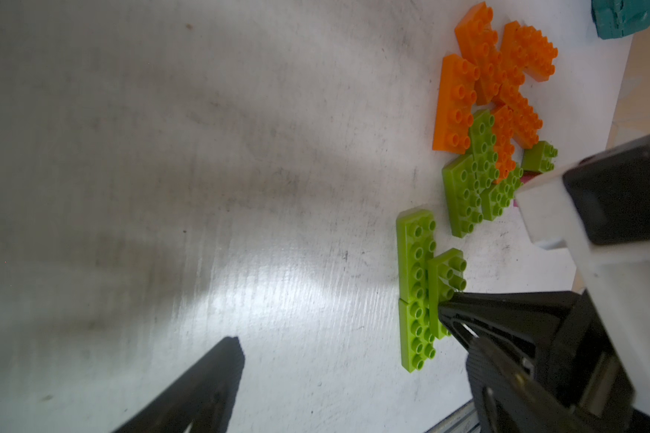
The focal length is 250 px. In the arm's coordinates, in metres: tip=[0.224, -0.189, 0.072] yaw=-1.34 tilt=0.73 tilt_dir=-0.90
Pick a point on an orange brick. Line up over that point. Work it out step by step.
Orange brick: pixel (459, 71)
Where the gripper would land: (289, 289)
Offset right in the image ≈ 0.126 m
Offset up in the image ≈ 0.125 m
Image right, in the arm's axes = (cos(yaw), sin(yaw)) = (cos(-1.34), sin(-1.34)) = (0.229, -0.973)
Image up, in the arm's axes = (-sin(yaw), cos(yaw)) = (0.973, 0.229)
Move = offset right * image right + offset up * image up = 0.126 * (0.229, -0.973) + 0.125 * (0.973, 0.229) = (0.150, -0.094) m
Target = tip + move = (0.224, -0.189) + (0.150, -0.094) = (0.374, -0.283) m
Length of the move = sqrt(0.150^2 + (-0.094)^2) = 0.177 m
Lined up before moving (within 0.02 m)? 0.177 >= 0.02, so no
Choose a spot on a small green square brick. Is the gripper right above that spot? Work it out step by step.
Small green square brick: pixel (539, 156)
Where the gripper would land: (289, 289)
Offset right in the image ≈ 0.285 m
Offset up in the image ≈ 0.070 m
Image right, in the arm's axes = (cos(yaw), sin(yaw)) = (cos(-1.34), sin(-1.34)) = (0.229, -0.973)
Image up, in the arm's axes = (-sin(yaw), cos(yaw)) = (0.973, 0.229)
Move = offset right * image right + offset up * image up = 0.285 * (0.229, -0.973) + 0.070 * (0.973, 0.229) = (0.133, -0.261) m
Target = tip + move = (0.224, -0.189) + (0.133, -0.261) = (0.357, -0.450) m
Length of the move = sqrt(0.133^2 + (-0.261)^2) = 0.293 m
Lined up (within 0.02 m)? 0.293 >= 0.02, so no
